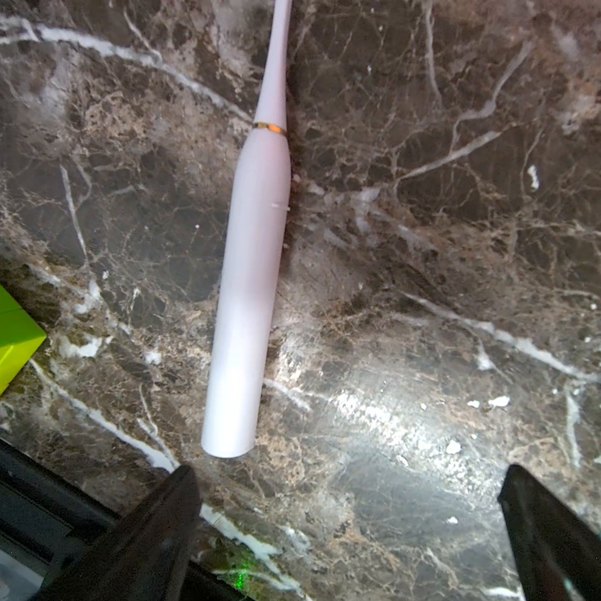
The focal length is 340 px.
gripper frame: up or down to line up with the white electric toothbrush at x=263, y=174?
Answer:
Up
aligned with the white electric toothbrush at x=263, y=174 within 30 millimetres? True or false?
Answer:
False
